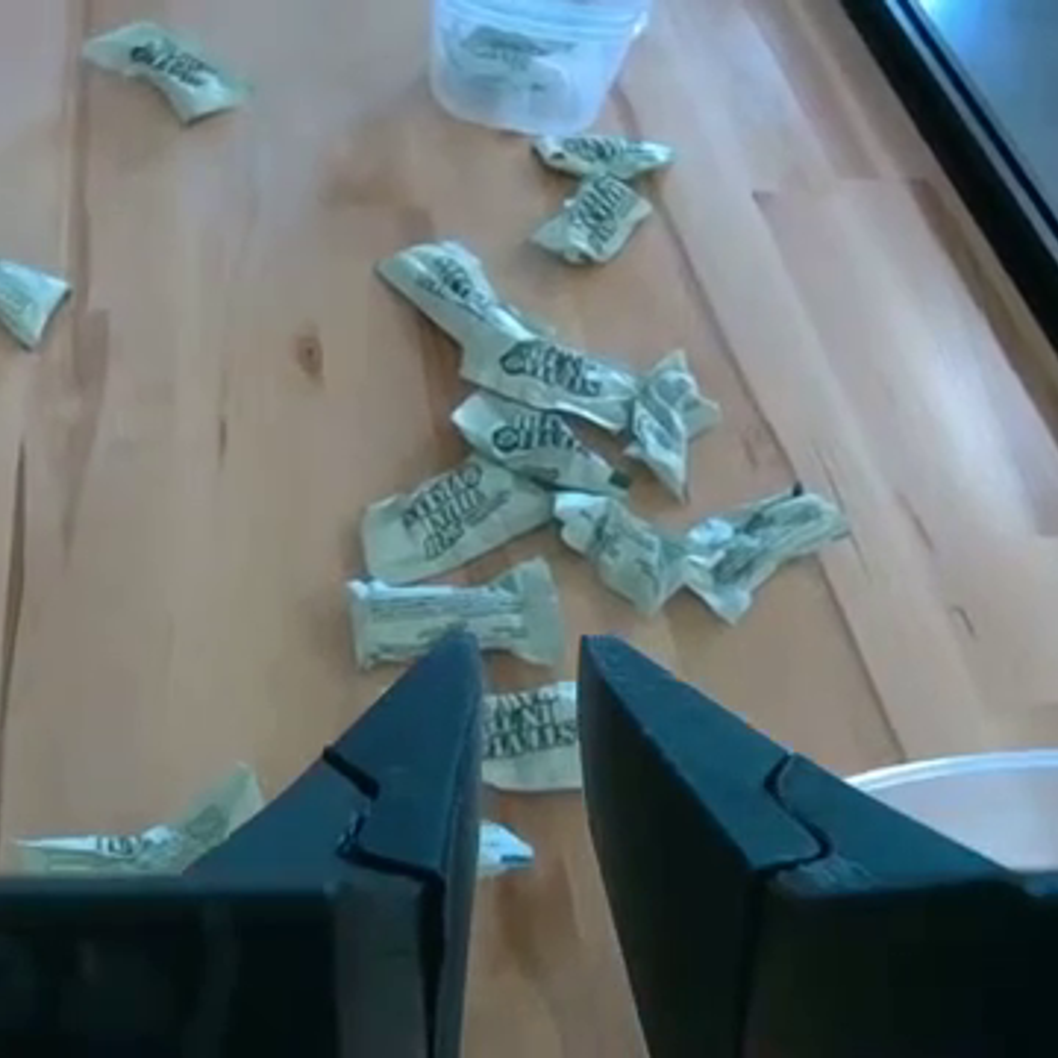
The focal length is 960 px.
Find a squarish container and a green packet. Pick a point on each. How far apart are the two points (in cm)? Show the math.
Squarish container: at (527, 54), depth ≈ 34.8 cm
Green packet: at (586, 233), depth ≈ 33.6 cm
Offset in the image plane ≈ 7.2 cm
Depth offset = 34.8 - 33.6 = 1.2 cm
Total distance = √(offset in the image plane² + depth offset²) = √(7.2² + 1.2²) = 7.3 cm
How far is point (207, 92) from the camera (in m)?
0.356
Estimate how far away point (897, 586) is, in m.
0.287
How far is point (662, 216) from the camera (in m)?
0.362
